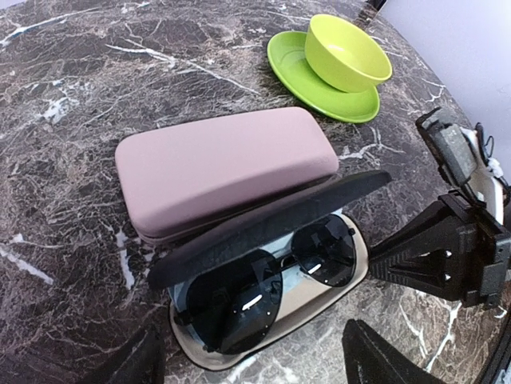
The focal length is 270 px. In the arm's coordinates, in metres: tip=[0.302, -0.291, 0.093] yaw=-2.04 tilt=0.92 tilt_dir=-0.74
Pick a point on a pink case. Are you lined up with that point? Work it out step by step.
Pink case: at (190, 175)
Spot straight below the gripper: (225, 332)
Error right in the image ≈ -0.023 m
Error up in the image ≈ 0.092 m
Image right, in the arm's axes = (cos(yaw), sin(yaw)) = (cos(-2.04), sin(-2.04)) = (-0.452, -0.892)
Image up, in the arm's axes = (-sin(yaw), cos(yaw)) = (0.892, -0.452)
Move = error right × image right + error up × image up = -0.023 × (-0.452, -0.892) + 0.092 × (0.892, -0.452) = (0.092, -0.021) m
New position = tip + move = (0.302, -0.291) + (0.092, -0.021) = (0.394, -0.312) m
Distance to move = √(0.092² + (-0.021)²) = 0.094 m
Lined up (within 0.02 m)? 0.094 ≥ 0.02, so no
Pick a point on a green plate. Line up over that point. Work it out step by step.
Green plate: at (291, 68)
Spot straight below the gripper: (225, 332)
Error right in the image ≈ 0.075 m
Error up in the image ≈ 0.260 m
Image right, in the arm's axes = (cos(yaw), sin(yaw)) = (cos(-2.04), sin(-2.04)) = (-0.452, -0.892)
Image up, in the arm's axes = (-sin(yaw), cos(yaw)) = (0.892, -0.452)
Move = error right × image right + error up × image up = 0.075 × (-0.452, -0.892) + 0.260 × (0.892, -0.452) = (0.198, -0.184) m
New position = tip + move = (0.302, -0.291) + (0.198, -0.184) = (0.500, -0.475) m
Distance to move = √(0.198² + (-0.184)²) = 0.270 m
Lined up already (within 0.02 m)? 0.270 ≥ 0.02, so no
